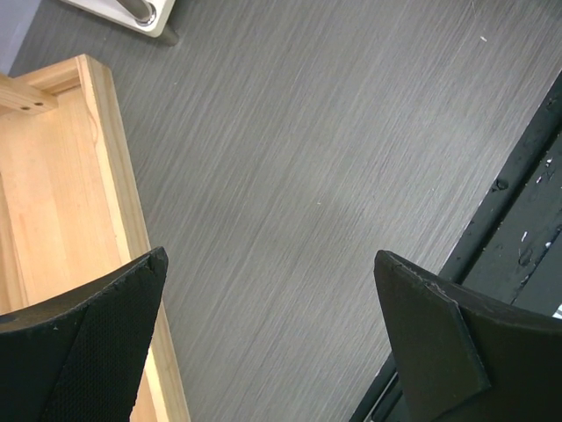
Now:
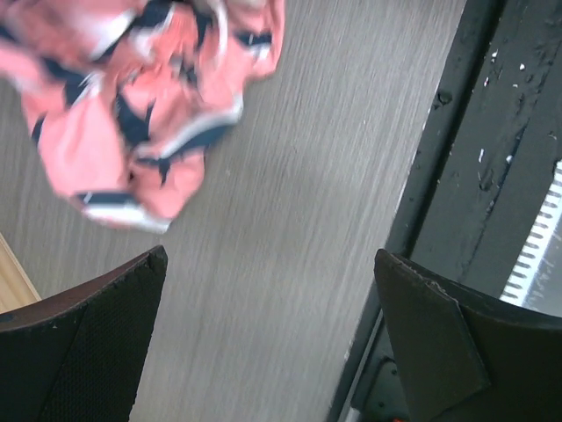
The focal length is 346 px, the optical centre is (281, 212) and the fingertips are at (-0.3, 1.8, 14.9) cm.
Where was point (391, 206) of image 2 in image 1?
[440, 259]
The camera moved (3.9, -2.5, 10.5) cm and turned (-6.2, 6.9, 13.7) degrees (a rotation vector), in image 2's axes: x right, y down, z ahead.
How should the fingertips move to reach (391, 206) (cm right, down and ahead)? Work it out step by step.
Match in image 1: (440, 259)
Lens distortion: small
With the camera's turn undone = (440, 259) rotated by (6.2, -6.9, -13.7) degrees = (394, 188)
Parallax in y = 188 − 206 = -18 px
Pixels from centre = 188 − 212 = -24 px
Depth = (focal length × move down − pixels from centre × move ahead) / parallax = (346 × (-2.5) − (-24) × 10.5) / (-18) = (-865 − (-252)) / (-18) = -613 / (-18) = 34.1 cm
Right of the camera = (x − centre x) × depth / focal length = (391 − 281) × 34.1 / 346 = 10.8 cm
Down from the camera = (y − centre y) × depth / focal length = (206 − 212) × 34.1 / 346 = -0.6 cm
Offset = (right, down, depth) − fingertips = (10.8, -0.6, 34.1) − (-0.3, 1.8, 14.9) = (11.1, -2.4, 19.2) cm
Between the fingers? no
